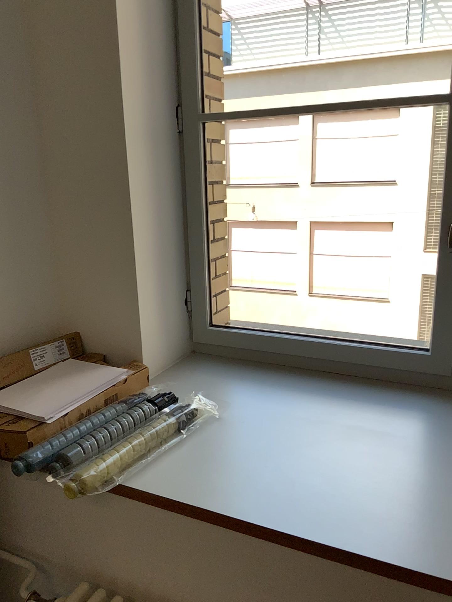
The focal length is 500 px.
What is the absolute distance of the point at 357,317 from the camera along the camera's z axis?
2113 millimetres

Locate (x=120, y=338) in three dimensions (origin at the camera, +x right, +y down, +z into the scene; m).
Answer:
(-0.33, 0.14, 1.56)

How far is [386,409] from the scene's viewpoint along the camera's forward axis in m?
1.36

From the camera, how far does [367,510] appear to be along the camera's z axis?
3.10 ft

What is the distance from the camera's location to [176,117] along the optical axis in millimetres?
1597

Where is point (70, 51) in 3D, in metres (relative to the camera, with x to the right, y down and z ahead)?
(-0.43, -0.67, 1.39)

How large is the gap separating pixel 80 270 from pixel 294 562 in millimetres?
1029

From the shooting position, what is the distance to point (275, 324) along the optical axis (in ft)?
6.86

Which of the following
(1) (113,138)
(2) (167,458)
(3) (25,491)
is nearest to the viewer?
(2) (167,458)

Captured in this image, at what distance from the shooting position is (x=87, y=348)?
1620 mm

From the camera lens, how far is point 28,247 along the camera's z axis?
1.48 meters

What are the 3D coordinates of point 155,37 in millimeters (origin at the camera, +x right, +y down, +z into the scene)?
(-205, -756, 1475)

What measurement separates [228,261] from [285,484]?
1170 millimetres

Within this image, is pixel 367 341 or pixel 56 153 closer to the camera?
pixel 56 153

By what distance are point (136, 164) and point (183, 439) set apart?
78 cm

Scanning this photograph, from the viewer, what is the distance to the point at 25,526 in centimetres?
125

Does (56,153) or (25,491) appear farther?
(56,153)

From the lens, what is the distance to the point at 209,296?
1800mm

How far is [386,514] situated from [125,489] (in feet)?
1.72

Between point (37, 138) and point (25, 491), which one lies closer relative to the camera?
point (25, 491)

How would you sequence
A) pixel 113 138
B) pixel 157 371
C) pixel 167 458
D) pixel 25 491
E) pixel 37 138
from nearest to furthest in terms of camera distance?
1. pixel 167 458
2. pixel 25 491
3. pixel 113 138
4. pixel 37 138
5. pixel 157 371

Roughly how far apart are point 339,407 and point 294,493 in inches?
16.7

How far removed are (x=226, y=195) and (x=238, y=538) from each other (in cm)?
229
